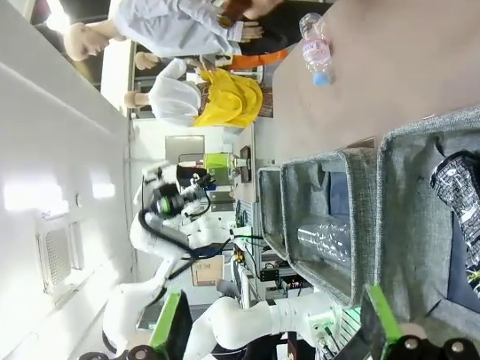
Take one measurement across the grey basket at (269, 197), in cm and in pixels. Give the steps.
Physical size ≈ 24.0 cm
Edge pixels: (268, 168), (274, 250)
Apparent size = sqrt((274 - 268)^2 + (250 - 168)^2) = 82 px
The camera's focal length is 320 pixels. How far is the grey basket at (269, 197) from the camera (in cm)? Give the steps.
Distance = focal length * physical size / apparent size = 320 * 24.0 / 82 = 93.7 cm
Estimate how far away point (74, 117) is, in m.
3.031
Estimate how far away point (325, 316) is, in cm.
93.9
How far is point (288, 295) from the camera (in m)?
2.417
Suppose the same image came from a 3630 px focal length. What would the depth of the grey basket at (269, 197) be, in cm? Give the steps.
Distance = focal length * physical size / apparent size = 3630 * 24.0 / 82 = 1062.4 cm
